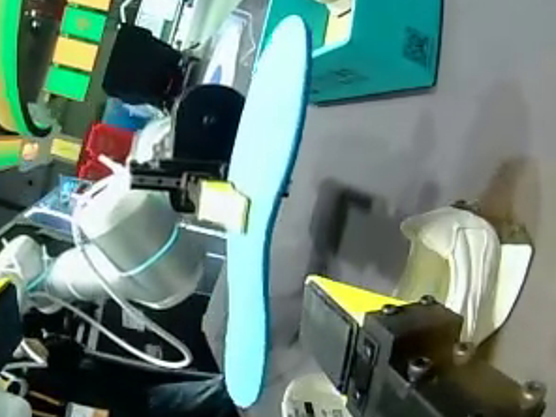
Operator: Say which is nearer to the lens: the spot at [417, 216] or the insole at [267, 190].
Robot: insole at [267, 190]
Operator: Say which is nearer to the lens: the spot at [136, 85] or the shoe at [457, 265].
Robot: shoe at [457, 265]
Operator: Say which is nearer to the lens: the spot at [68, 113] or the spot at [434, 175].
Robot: spot at [434, 175]
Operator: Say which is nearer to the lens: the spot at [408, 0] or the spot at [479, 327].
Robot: spot at [479, 327]
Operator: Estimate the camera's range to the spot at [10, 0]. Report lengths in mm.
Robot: 5298
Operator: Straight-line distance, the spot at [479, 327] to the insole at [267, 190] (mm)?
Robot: 236
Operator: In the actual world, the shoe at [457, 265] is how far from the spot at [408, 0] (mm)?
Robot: 326
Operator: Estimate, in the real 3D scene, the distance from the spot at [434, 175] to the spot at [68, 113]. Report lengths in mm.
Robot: 8125
